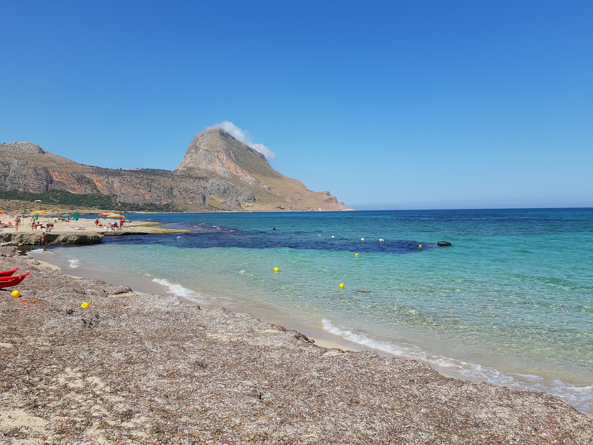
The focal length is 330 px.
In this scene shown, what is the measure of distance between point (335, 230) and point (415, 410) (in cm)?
6094

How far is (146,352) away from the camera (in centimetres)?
779

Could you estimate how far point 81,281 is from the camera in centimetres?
1625

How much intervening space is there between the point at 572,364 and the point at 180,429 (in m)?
9.71

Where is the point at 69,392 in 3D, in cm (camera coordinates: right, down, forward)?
(-387, 291, 567)

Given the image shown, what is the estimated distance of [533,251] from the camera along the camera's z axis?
31297mm

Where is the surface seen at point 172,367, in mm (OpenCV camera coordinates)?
(-2645, 3088, 7090)

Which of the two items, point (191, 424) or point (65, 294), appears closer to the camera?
point (191, 424)

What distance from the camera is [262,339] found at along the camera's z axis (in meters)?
9.27

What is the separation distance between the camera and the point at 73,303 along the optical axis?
39.2ft

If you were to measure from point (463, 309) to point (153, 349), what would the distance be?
11745 millimetres

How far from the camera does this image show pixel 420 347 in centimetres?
984

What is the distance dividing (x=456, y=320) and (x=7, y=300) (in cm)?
1555

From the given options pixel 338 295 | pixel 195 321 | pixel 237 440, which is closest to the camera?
pixel 237 440

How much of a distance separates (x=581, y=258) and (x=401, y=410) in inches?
1178

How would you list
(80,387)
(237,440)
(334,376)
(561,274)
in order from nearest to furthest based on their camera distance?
1. (237,440)
2. (80,387)
3. (334,376)
4. (561,274)

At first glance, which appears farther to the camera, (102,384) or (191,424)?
(102,384)

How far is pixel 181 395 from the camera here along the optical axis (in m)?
5.91

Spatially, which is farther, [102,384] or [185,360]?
[185,360]

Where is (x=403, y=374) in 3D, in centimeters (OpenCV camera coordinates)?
(237, 335, 733)

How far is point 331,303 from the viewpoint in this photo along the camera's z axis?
14844 millimetres

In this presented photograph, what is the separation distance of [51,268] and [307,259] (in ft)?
59.9

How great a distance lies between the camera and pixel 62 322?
9.20 meters
